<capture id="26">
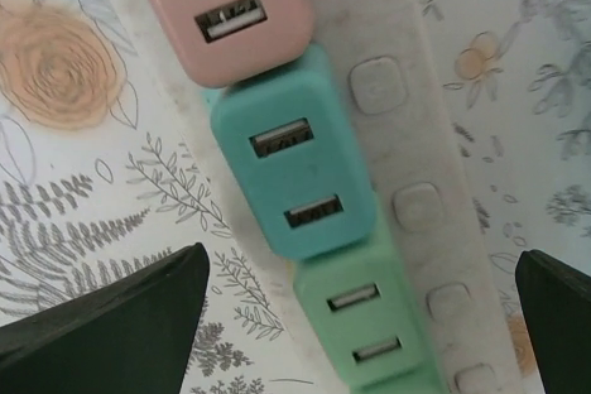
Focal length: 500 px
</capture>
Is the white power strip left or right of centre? right
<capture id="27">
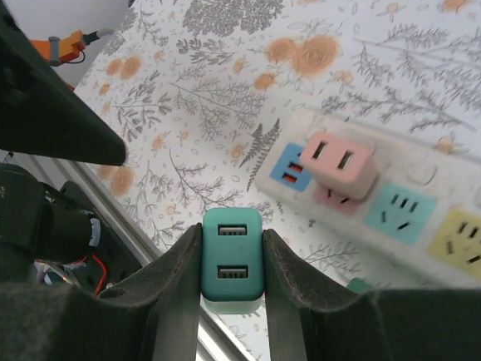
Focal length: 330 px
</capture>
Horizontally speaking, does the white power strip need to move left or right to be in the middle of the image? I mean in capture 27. left
